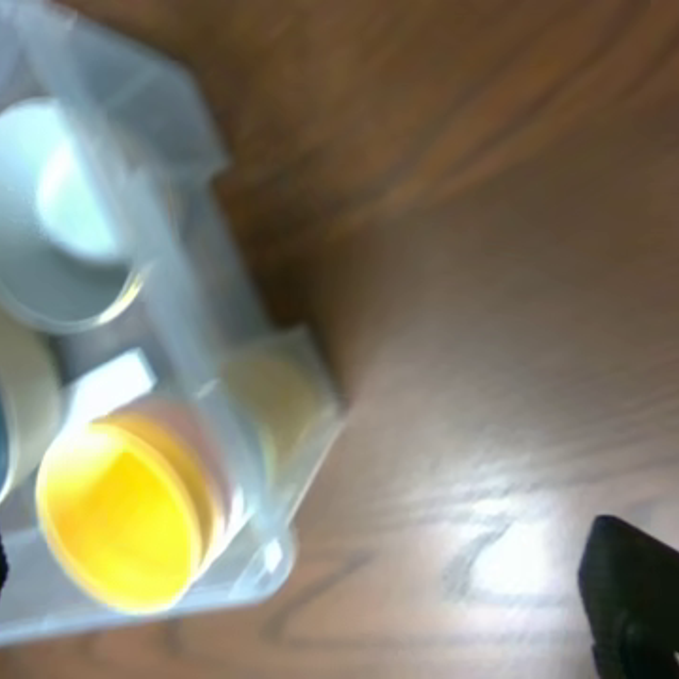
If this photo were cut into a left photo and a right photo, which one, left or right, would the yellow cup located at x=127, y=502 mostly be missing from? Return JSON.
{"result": "right"}
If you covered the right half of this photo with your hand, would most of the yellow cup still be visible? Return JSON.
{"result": "yes"}
